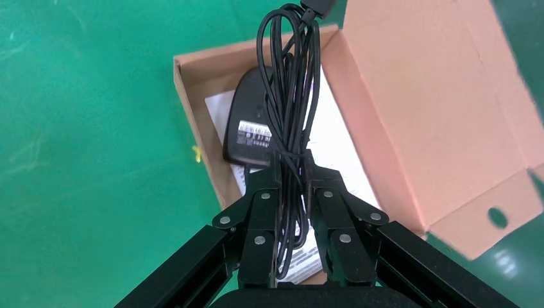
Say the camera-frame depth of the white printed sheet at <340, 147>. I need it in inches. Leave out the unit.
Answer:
12.9
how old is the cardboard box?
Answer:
Can't tell from a photo.
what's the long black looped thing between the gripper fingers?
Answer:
It's a bundled black cable.
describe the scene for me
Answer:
A black gripper is at a bundled black cable over an open brown cardboard box on a green surface. Inside the box are a black rounded device with a white label and some white paper. The box's lid is folded open to the right and has a round hole in its flap.
